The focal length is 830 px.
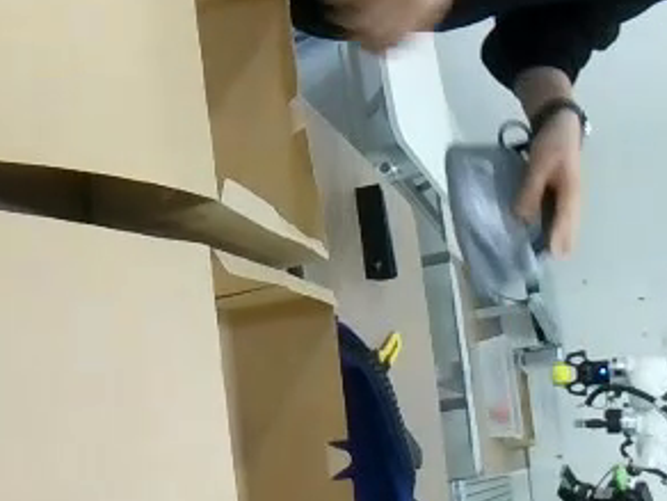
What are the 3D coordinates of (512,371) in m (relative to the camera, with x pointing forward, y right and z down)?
(2.568, 0.572, 0.374)

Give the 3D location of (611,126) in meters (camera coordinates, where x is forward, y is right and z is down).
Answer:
(3.768, 1.316, -0.600)

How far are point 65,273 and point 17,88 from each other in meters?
0.095

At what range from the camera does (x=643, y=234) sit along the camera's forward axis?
3.788 m

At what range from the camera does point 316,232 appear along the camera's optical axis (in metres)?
0.627

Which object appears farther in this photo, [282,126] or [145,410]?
[282,126]

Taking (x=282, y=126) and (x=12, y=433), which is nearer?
(x=12, y=433)

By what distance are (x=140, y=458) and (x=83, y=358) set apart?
2.08 inches

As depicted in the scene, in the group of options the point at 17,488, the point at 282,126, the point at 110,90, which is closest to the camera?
the point at 17,488

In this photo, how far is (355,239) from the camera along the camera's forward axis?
38.34 inches

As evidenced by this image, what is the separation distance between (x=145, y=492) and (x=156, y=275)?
0.102 meters

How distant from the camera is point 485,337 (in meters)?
2.346

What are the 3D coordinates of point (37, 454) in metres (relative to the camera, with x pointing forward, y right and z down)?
(0.288, -0.110, 0.075)

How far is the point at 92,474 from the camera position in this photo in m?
0.313

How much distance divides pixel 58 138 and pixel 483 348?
203.3cm

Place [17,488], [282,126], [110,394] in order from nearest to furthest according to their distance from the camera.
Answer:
[17,488], [110,394], [282,126]

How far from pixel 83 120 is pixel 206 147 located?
0.087 metres

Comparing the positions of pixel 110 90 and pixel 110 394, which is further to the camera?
pixel 110 90

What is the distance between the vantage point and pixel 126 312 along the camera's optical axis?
1.164 ft

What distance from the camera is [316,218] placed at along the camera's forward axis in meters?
0.632

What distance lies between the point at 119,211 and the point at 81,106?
0.114 meters

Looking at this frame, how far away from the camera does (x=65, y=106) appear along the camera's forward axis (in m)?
0.367

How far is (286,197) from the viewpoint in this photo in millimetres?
627
